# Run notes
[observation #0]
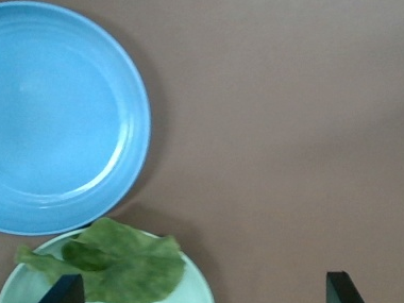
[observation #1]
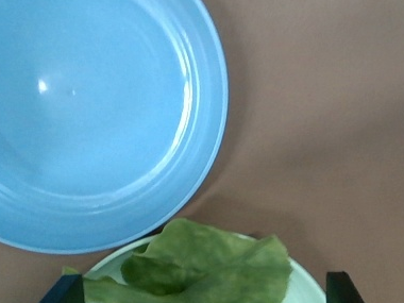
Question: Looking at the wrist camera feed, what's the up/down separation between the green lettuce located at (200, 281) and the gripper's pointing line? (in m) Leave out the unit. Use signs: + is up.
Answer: -0.05

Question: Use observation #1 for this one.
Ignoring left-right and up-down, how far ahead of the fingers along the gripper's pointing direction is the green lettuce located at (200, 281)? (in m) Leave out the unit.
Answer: 0.10

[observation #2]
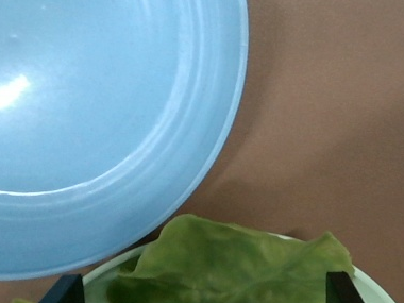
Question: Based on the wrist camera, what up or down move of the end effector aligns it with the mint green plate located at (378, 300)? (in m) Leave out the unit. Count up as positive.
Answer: -0.02

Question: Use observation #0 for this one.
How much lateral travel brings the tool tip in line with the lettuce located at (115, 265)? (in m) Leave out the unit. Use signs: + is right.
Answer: -0.09

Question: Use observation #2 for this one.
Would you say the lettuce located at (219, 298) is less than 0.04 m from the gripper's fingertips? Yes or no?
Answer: yes

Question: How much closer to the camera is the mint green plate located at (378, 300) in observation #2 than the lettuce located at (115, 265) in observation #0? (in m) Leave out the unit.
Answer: 0.19

